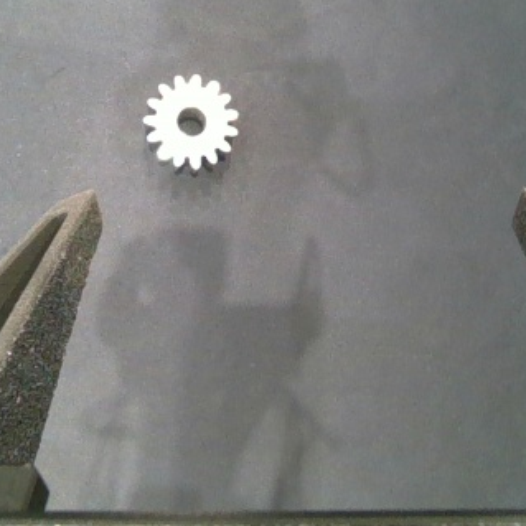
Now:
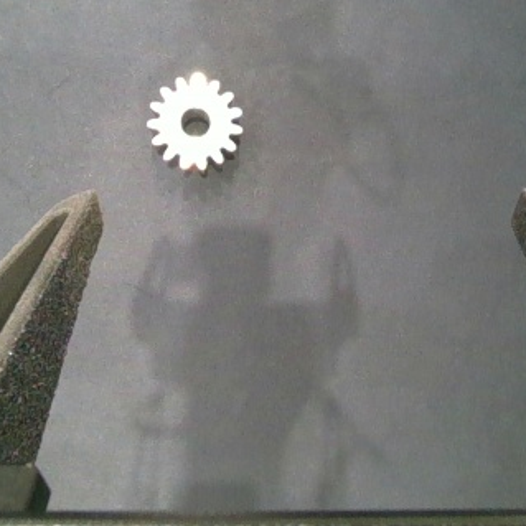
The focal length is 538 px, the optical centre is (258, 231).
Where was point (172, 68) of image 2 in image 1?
[169, 66]
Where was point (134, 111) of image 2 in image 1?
[127, 105]
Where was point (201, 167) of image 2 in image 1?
[195, 166]
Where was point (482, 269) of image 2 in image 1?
[456, 280]
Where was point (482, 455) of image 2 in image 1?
[448, 459]
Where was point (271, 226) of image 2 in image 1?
[257, 228]
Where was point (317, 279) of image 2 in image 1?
[299, 282]
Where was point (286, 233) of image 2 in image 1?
[271, 235]
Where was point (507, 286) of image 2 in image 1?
[478, 297]
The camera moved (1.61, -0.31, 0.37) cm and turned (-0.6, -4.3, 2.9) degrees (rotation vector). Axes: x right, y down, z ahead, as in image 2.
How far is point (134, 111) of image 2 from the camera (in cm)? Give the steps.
Same point in image 1: (127, 105)
Lens distortion: small
Corrected for the turn = (127, 105) rotated by (0.6, 4.3, -2.9) degrees = (163, 107)
Disparity in x = 163 − 134 = 29 px
Pixels from centre = 163 − 258 = -95 px
Depth = (focal length × move right − pixels from centre × move ahead) ÷ disparity = (538 × 1.61 − (-95) × 0.37) ÷ 29 = (866.18 − (-35.15)) ÷ 29 = 901.33 ÷ 29 = 31.1 cm
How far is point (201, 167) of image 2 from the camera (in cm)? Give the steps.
Same point in image 1: (195, 166)
Lens distortion: small
Corrected for the turn = (195, 166) rotated by (0.6, 4.3, -2.9) degrees = (232, 163)
Disparity in x = 232 − 201 = 31 px
Pixels from centre = 232 − 258 = -26 px
Depth = (focal length × move right − pixels from centre × move ahead) ÷ disparity = (538 × 1.61 − (-26) × 0.37) ÷ 31 = (866.18 − (-9.62)) ÷ 31 = 875.8 ÷ 31 = 28.3 cm
